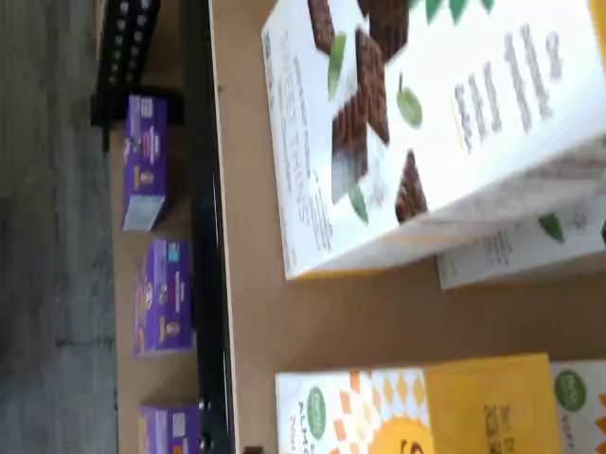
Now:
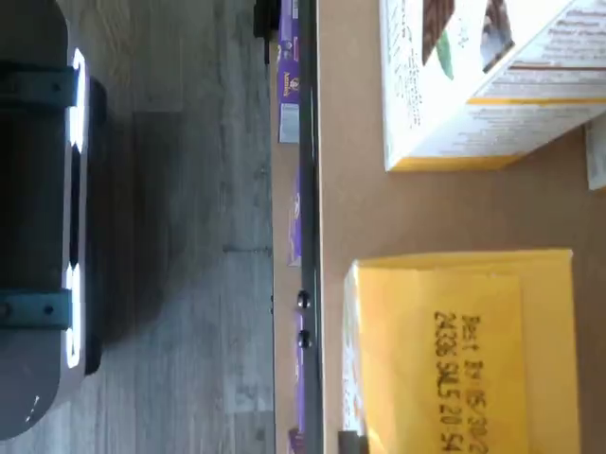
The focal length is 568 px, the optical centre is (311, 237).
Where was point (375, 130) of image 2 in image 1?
[276, 244]
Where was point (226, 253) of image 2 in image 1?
[61, 347]
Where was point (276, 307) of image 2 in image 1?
[120, 403]
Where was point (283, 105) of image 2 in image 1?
[133, 197]
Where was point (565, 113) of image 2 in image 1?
[441, 244]
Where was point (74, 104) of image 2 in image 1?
out of view
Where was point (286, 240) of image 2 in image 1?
[131, 330]
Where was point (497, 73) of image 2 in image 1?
[411, 224]
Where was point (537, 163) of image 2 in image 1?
[402, 268]
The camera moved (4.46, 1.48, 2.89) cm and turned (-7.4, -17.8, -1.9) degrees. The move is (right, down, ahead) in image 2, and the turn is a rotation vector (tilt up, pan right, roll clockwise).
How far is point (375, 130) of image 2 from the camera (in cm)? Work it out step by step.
In image 1: (276, 244)
Lens distortion: small
Without the rotation = (276, 244) rotated by (7.4, 17.8, 1.9) degrees = (457, 171)
Shift in x = 457 - 375 = 82 px
Pixels from centre = 457 - 311 = 146 px
Depth = (focal length * move right - pixels from centre * move ahead) / shift = (568 * 4.46 - 146 * 2.89) / 82 = (2533.28 - 421.94) / 82 = 2111.34 / 82 = 25.7 cm
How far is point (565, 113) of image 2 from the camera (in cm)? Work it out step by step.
In image 1: (441, 244)
Lens distortion: small
Without the rotation = (441, 244) rotated by (7.4, 17.8, 1.9) degrees = (651, 174)
Shift in x = 651 - 565 = 86 px
Pixels from centre = 651 - 311 = 340 px
Depth = (focal length * move right - pixels from centre * move ahead) / shift = (568 * 4.46 - 340 * 2.89) / 86 = (2533.28 - 982.6) / 86 = 1550.68 / 86 = 18.0 cm
